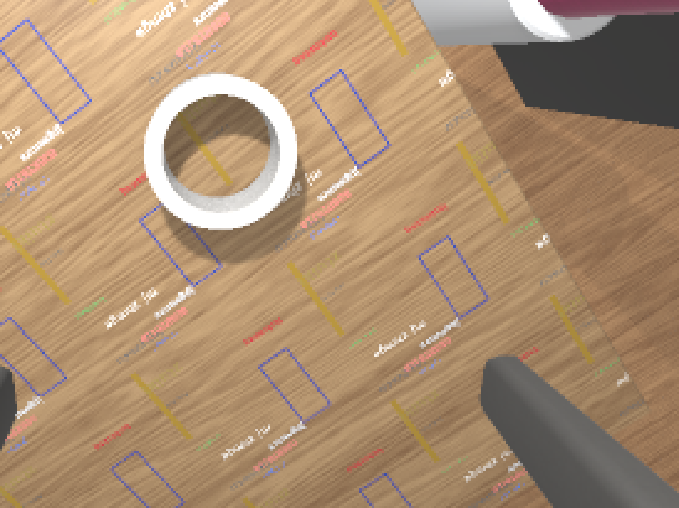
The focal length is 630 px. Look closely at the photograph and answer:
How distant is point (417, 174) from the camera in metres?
0.486

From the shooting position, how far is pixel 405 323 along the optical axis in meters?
0.521

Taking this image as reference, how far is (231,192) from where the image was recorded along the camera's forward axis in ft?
1.493

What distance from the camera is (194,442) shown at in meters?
0.509

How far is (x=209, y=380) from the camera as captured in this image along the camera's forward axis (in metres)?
0.496

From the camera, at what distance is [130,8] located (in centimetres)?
40.2

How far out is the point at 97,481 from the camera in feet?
1.639
